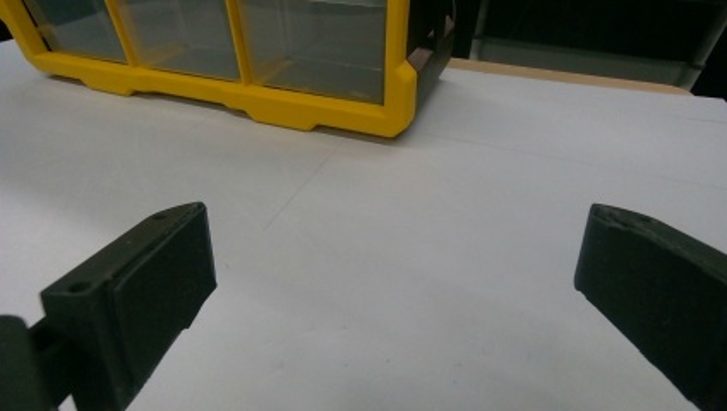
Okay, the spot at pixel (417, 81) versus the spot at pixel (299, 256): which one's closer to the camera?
spot at pixel (299, 256)
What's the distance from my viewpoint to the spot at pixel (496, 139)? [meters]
0.274
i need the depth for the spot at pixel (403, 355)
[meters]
0.146
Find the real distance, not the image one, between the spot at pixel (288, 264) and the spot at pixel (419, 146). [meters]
0.134
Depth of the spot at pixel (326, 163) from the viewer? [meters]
0.251
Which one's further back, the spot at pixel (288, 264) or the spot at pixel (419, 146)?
spot at pixel (419, 146)
